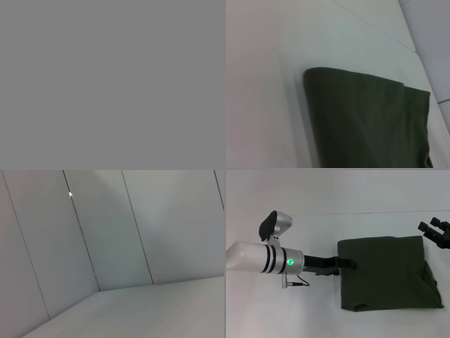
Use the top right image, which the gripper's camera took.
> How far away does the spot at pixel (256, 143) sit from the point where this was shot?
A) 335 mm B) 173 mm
B
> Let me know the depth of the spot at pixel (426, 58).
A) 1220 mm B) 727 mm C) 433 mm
B
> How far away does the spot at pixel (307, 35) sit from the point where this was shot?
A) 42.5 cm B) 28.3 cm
B
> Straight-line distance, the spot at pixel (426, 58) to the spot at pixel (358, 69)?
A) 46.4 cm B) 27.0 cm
A
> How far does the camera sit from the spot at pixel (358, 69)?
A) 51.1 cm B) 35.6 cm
B
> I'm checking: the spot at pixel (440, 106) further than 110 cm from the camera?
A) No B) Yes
A
